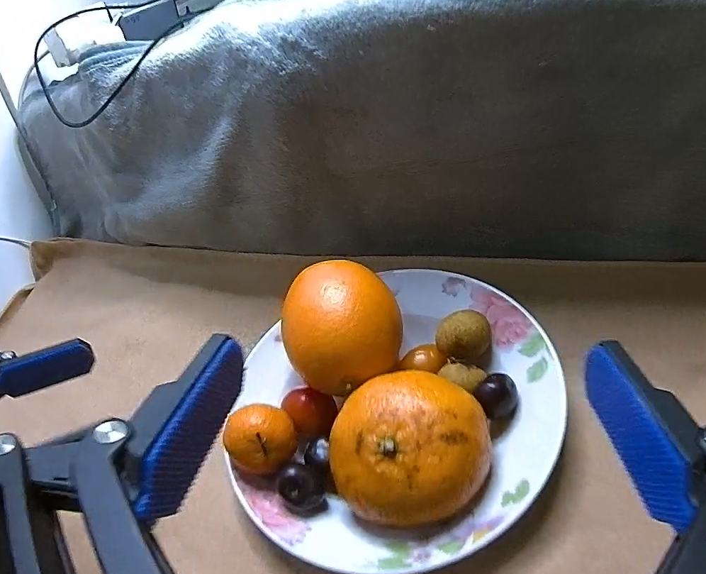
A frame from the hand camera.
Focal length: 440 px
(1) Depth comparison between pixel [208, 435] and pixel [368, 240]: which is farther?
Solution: pixel [368, 240]
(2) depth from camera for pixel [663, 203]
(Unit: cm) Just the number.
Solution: 19.4
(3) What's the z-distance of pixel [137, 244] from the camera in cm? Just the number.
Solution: 40.7
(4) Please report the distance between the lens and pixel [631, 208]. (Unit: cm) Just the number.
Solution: 20.5
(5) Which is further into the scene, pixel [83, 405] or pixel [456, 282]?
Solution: pixel [83, 405]
